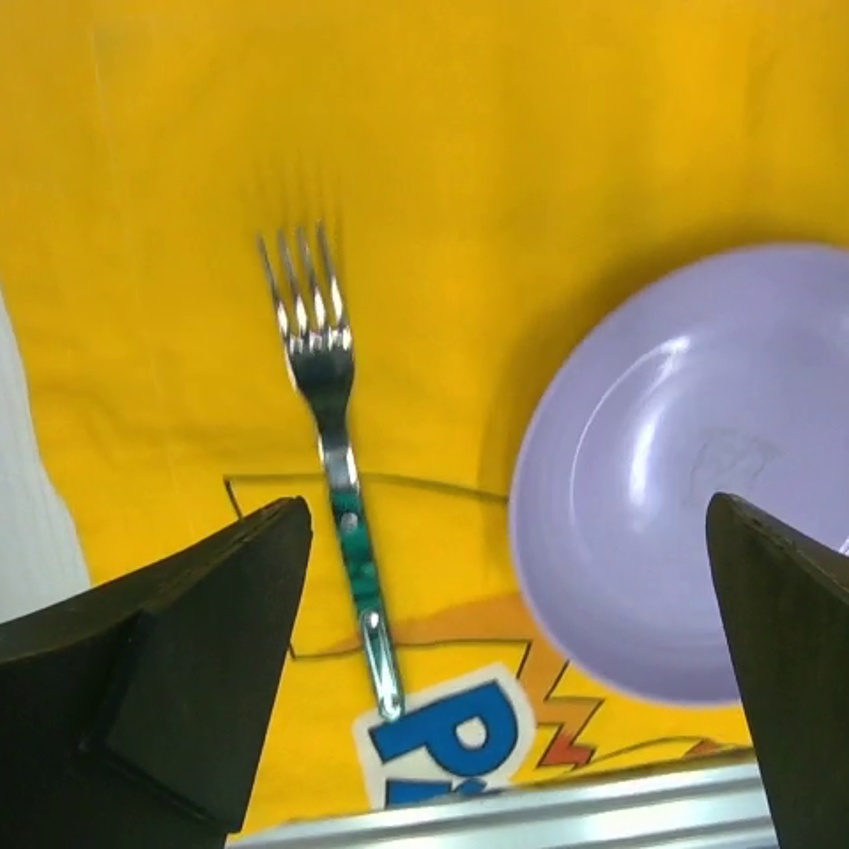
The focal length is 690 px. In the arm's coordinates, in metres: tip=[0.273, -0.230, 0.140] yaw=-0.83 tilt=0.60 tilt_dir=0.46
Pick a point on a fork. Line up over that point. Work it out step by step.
Fork: at (317, 336)
Going straight down, the gripper lands at: (449, 383)
Error right in the picture ≈ -0.048 m
Error up in the picture ≈ 0.020 m
Picture right, in the arm's axes = (cos(yaw), sin(yaw)) = (cos(-0.83), sin(-0.83)) = (0.675, -0.738)
Picture up, in the arm's axes = (-sin(yaw), cos(yaw)) = (0.738, 0.675)
Move = error right · picture right + error up · picture up = -0.048 · (0.675, -0.738) + 0.020 · (0.738, 0.675) = (-0.018, 0.049) m
New position = tip + move = (0.273, -0.230) + (-0.018, 0.049) = (0.255, -0.181) m
Distance to move = √((-0.018)² + 0.049²) = 0.052 m
Lined up before moving (within 0.02 m)? 0.052 ≥ 0.02, so no
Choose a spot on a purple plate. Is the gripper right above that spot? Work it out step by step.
Purple plate: at (787, 379)
Going straight down, the gripper lands at: (449, 383)
Error right in the picture ≈ 0.137 m
Error up in the picture ≈ -0.003 m
Picture right, in the arm's axes = (cos(yaw), sin(yaw)) = (cos(-0.83), sin(-0.83)) = (0.675, -0.738)
Picture up, in the arm's axes = (-sin(yaw), cos(yaw)) = (0.738, 0.675)
Move = error right · picture right + error up · picture up = 0.137 · (0.675, -0.738) + (-0.003) · (0.738, 0.675) = (0.090, -0.103) m
New position = tip + move = (0.273, -0.230) + (0.090, -0.103) = (0.363, -0.333) m
Distance to move = √(0.090² + (-0.103)²) = 0.137 m
Lined up (within 0.02 m)? 0.137 ≥ 0.02, so no
